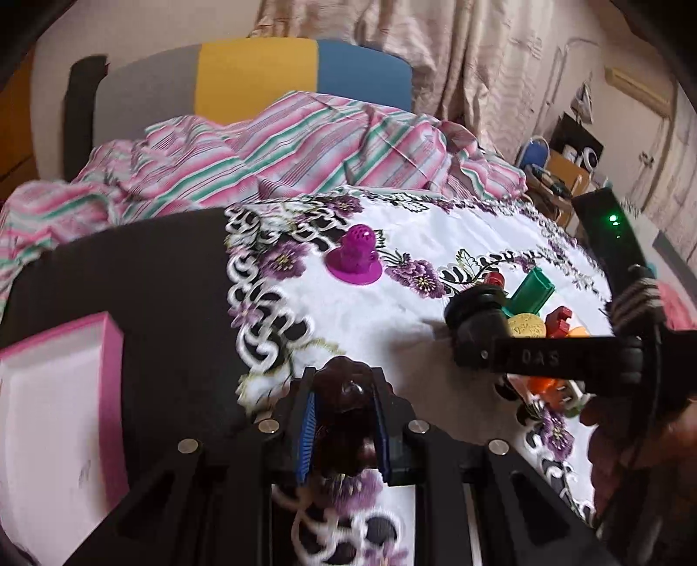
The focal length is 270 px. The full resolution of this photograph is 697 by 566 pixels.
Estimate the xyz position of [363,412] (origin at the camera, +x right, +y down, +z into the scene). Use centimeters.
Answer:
(0.8, 4.4, 10.2)

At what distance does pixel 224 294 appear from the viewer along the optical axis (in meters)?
0.215

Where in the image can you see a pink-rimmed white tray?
(57, 418)

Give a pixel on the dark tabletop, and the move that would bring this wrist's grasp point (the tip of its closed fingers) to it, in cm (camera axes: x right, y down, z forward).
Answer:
[166,283], offset (-16.7, -5.4, 8.3)

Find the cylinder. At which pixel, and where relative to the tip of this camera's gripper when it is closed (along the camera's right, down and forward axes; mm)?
(531, 291), offset (200, -47, 103)

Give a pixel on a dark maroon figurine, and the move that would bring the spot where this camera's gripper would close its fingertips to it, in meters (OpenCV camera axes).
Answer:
[346,414], offset (0.002, 0.010, -0.028)

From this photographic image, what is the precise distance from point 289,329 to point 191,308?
0.087m

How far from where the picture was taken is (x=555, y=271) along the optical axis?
0.368m

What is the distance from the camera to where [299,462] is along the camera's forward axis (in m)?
0.066

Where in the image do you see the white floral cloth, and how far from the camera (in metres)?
(370, 314), 0.223 metres

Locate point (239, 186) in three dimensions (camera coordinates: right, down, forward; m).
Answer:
(-0.201, -0.229, 0.457)

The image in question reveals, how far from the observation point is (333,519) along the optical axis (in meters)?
0.113

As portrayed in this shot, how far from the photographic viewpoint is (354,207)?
0.351 meters

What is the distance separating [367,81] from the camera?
0.681 meters

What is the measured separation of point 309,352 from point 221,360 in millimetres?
64

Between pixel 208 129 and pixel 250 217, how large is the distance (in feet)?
1.296

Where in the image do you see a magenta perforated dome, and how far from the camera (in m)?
[356, 257], 0.237 m

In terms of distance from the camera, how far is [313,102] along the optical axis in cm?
54.6

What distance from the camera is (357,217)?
33.3cm

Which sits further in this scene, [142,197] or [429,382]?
[142,197]

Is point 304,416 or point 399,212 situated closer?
point 304,416

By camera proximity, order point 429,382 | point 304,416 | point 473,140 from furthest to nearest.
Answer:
point 473,140 → point 429,382 → point 304,416

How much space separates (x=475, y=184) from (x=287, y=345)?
569 millimetres
